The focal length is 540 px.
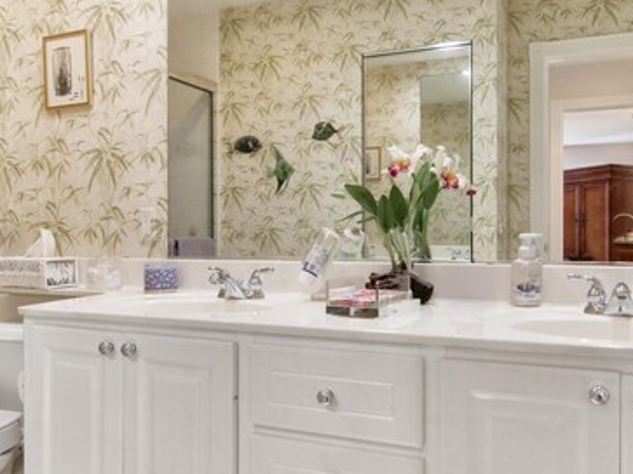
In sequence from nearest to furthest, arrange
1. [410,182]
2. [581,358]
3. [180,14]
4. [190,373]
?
[581,358] < [190,373] < [410,182] < [180,14]

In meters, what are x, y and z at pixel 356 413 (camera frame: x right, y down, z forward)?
(0.08, 0.35, 1.07)

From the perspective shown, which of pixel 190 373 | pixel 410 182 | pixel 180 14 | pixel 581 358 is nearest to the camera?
pixel 581 358

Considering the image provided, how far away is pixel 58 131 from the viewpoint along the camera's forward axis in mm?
2100

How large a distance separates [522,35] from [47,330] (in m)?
1.49

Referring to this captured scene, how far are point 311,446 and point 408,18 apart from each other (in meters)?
1.22

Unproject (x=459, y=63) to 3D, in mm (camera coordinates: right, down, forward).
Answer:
(418, -505, 1515)

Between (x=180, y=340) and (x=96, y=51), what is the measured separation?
4.24ft

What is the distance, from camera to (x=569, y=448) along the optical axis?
913mm

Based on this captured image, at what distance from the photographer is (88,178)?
6.72 feet

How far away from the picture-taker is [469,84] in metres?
1.51

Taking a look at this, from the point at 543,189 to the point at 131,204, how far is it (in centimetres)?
140

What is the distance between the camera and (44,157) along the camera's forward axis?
2127 millimetres

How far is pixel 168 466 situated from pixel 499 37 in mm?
1404

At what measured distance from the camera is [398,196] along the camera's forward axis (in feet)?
4.74

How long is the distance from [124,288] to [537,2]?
5.25 feet

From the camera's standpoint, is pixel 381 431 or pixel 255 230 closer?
pixel 381 431

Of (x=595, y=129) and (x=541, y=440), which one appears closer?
(x=541, y=440)

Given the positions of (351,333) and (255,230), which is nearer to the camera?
(351,333)

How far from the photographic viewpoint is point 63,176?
6.87 ft

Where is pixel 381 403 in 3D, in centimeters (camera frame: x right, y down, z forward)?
(13, 33, 105)

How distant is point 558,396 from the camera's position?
0.92 meters

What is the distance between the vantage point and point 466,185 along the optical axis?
59.2 inches
